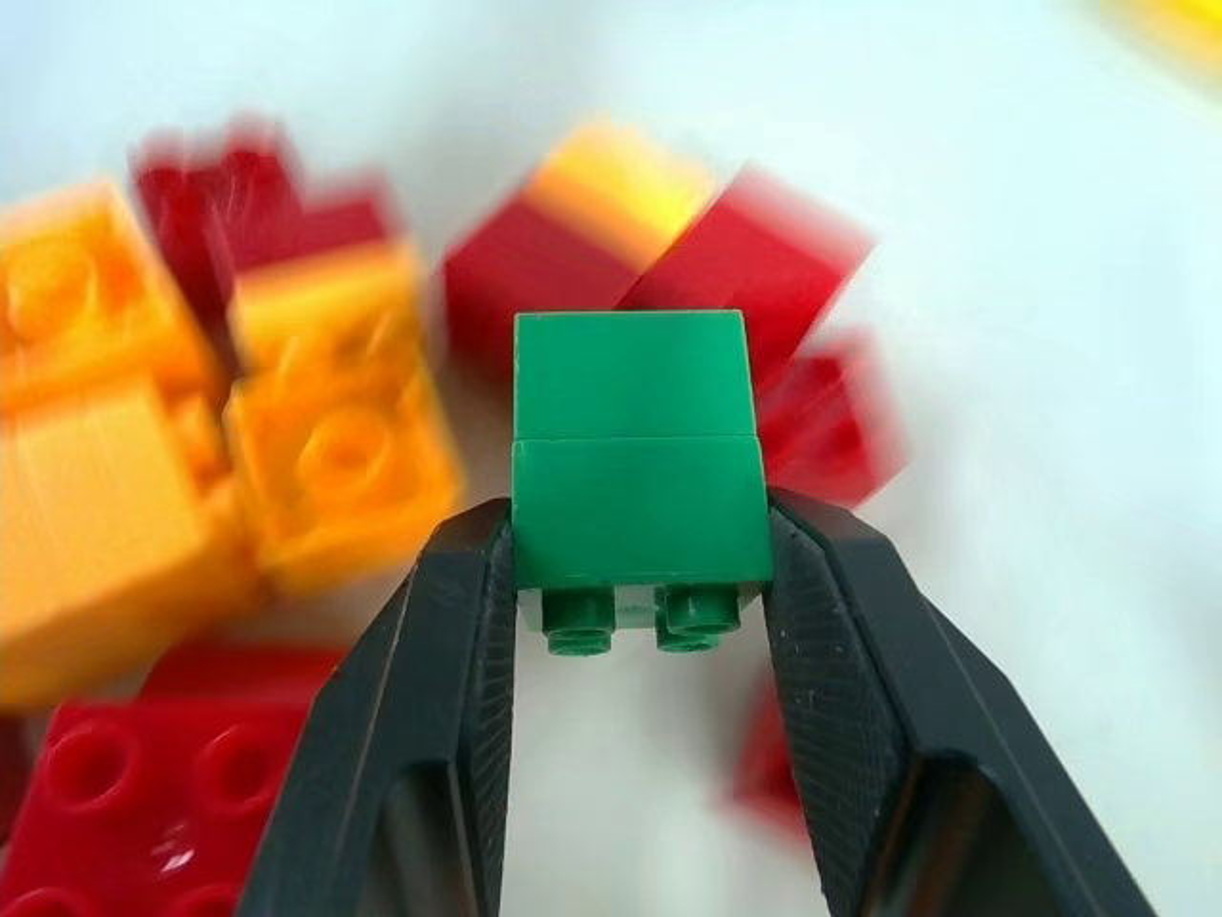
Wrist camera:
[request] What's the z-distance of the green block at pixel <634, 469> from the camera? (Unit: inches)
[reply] 3.7 in.
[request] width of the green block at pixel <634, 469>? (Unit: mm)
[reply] 31 mm.
